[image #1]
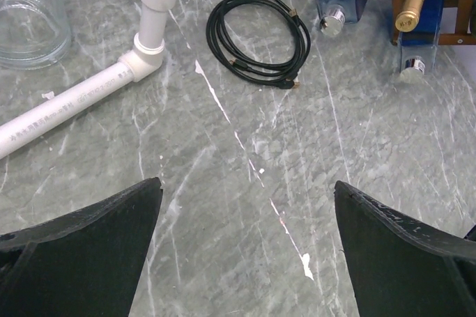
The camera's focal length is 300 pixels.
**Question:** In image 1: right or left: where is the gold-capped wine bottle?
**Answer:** right

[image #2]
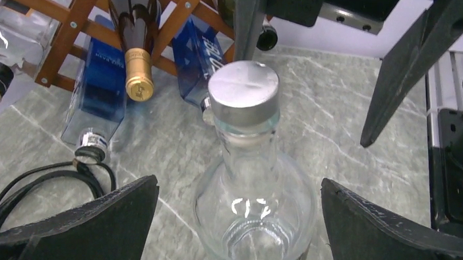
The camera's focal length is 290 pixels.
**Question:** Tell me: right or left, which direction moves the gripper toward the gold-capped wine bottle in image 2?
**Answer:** left

